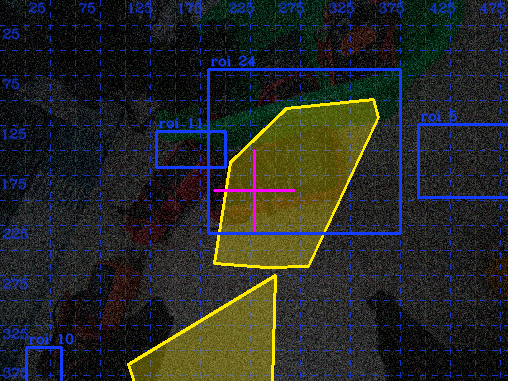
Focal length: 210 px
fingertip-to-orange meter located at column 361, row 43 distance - 0.300 meters.
